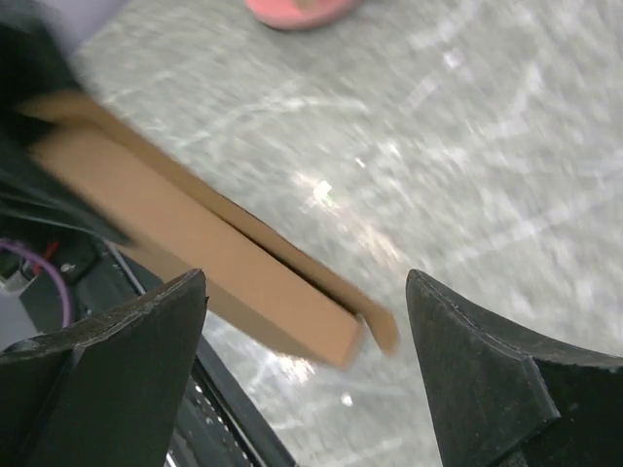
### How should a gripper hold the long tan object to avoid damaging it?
Gently, without squeezing hard.

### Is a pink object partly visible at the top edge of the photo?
Yes, it is.

### Depth-wise, which is further back, the point at (431, 202) or the box at pixel (204, 259)?
point at (431, 202)

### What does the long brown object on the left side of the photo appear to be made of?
It appears to be made of cardboard.

